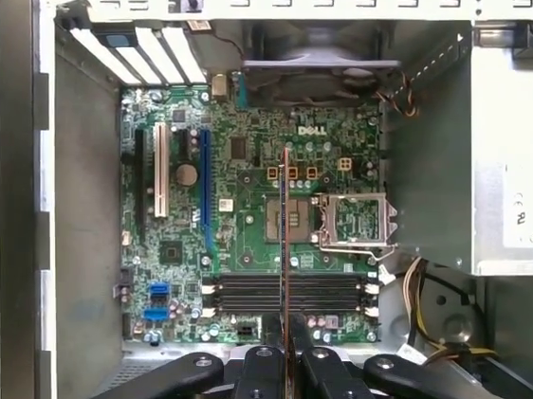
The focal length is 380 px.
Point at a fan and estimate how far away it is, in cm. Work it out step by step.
Pixel: (302, 66)
Opposite edges: (243, 64), (398, 66)
Span in pixels = √((398 - 243)² + (66 - 64)²) = 155 px
True span ≈ 8.8 cm
Distance from the camera = focal length × true span / span in pixels = 380 × 8.8 / 155 = 21.6 cm
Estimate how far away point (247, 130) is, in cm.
35.4
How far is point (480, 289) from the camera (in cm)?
36.2
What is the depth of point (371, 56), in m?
0.215
